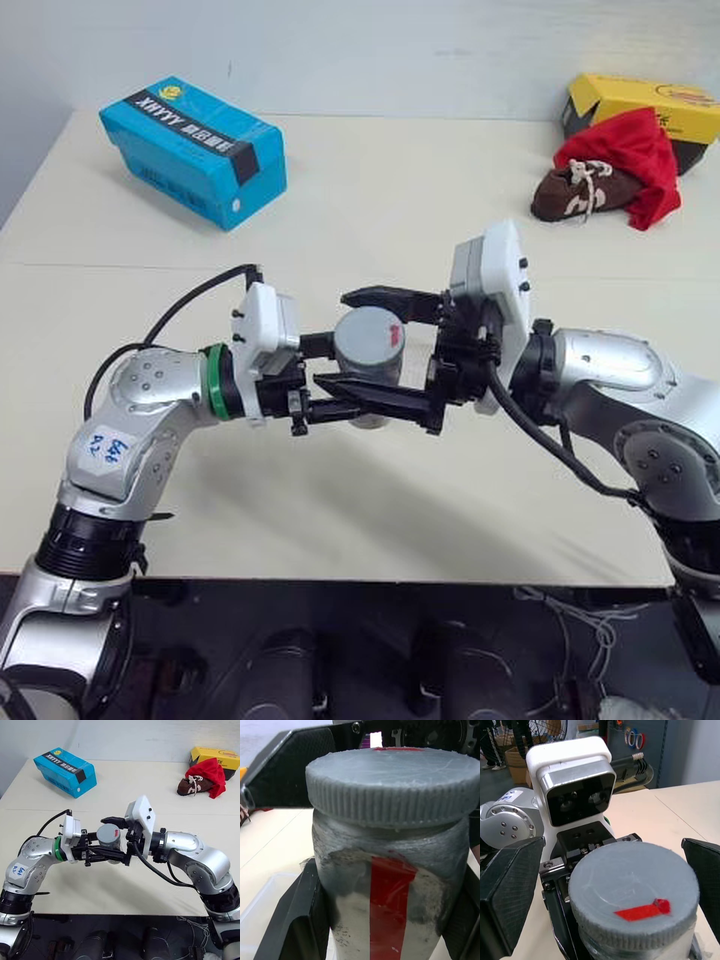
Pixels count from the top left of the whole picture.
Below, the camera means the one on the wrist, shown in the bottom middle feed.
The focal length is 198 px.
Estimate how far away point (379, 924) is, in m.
0.06
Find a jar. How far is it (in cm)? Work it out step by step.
Pixel: (392, 889)
Endpoints: (315, 853), (467, 853)
Size in the image = 467 - 315 = 152 px
Physical size ≈ 4.8 cm
Distance from the camera = focal length · physical size / size in the image = 198 · 4.8 / 152 = 6.3 cm
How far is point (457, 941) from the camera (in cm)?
6.5
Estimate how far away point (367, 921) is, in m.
0.06
